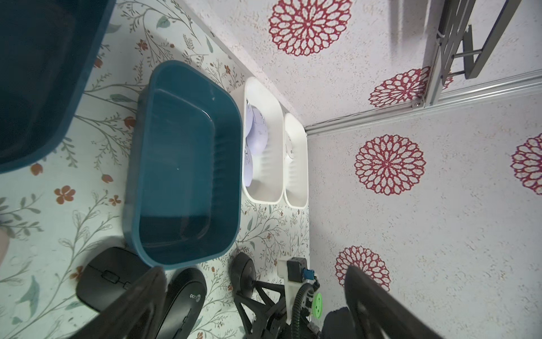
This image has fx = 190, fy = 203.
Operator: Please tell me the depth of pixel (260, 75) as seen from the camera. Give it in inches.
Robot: 22.1 in
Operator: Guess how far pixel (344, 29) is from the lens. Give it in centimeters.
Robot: 42.6 cm
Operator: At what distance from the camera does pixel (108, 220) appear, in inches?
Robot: 8.9 in
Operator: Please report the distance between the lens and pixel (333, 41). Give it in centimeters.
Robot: 45.3 cm
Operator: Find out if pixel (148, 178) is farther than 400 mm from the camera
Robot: nope
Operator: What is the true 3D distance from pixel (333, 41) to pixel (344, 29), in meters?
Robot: 0.031 m
